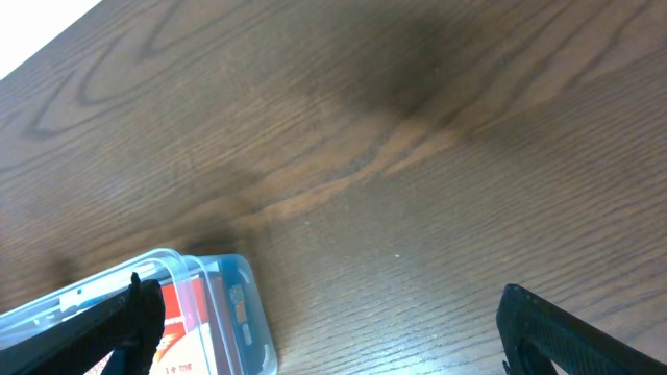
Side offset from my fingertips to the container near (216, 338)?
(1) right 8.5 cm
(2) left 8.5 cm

2

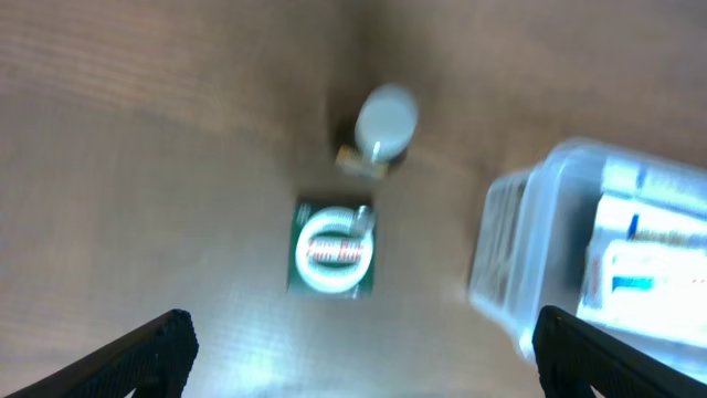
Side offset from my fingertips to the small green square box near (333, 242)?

left 1.7 cm

